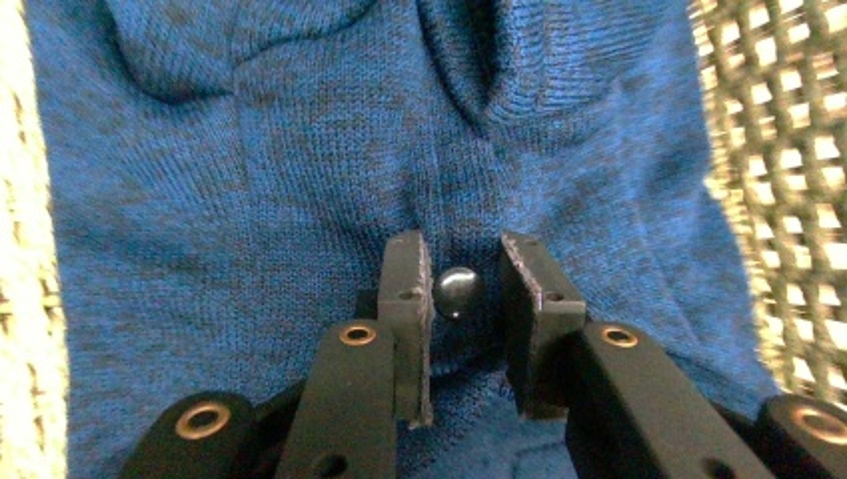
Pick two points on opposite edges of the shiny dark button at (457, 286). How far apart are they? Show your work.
Physical size ≈ 1.2 cm
Opposite edges: (457, 268), (457, 320)
Size in the image = 320 - 268 = 52 px
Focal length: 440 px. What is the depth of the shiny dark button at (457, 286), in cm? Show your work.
Distance from the camera = focal length × physical size / size in the image = 440 × 1.2 / 52 = 10.2 cm
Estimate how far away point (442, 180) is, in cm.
10.8
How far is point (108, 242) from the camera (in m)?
0.10
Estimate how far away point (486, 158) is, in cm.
10.9
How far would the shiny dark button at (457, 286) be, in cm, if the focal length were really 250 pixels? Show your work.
Distance from the camera = focal length × physical size / size in the image = 250 × 1.2 / 52 = 5.8 cm
